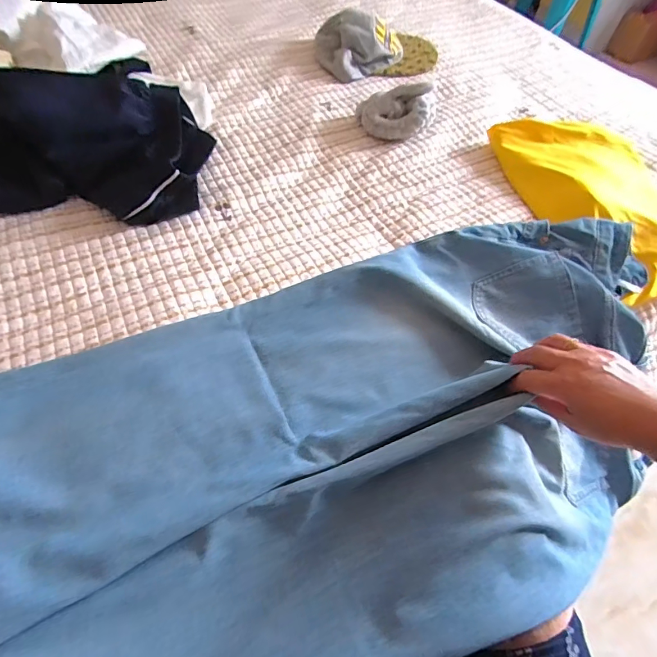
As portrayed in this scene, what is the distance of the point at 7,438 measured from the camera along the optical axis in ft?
1.25

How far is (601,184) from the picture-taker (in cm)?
62.5

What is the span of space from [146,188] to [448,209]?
0.42 m

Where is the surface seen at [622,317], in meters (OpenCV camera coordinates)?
(0.359, -0.013, 0.527)

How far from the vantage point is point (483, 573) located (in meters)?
0.37

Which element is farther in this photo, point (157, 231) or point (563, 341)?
point (157, 231)

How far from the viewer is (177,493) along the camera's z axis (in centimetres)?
38.6

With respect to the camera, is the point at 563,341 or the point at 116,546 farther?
the point at 563,341

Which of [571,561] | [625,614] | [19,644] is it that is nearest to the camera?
[19,644]

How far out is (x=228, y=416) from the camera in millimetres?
424

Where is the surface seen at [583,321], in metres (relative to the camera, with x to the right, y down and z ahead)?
(0.313, -0.009, 0.532)

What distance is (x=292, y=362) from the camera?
0.46 meters

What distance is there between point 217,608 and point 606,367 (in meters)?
0.39

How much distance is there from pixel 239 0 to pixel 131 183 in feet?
2.42

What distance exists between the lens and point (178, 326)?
453mm

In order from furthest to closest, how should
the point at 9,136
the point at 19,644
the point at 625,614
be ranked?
the point at 625,614
the point at 9,136
the point at 19,644

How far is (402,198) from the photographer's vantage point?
2.107 ft

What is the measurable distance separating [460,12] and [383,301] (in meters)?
0.97

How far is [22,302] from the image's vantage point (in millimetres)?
494

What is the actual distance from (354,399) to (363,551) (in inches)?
5.67

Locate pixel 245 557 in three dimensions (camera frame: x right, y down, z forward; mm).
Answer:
(-73, 201, 376)

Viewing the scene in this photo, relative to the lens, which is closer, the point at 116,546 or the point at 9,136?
the point at 116,546

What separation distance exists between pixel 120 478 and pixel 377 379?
0.27m
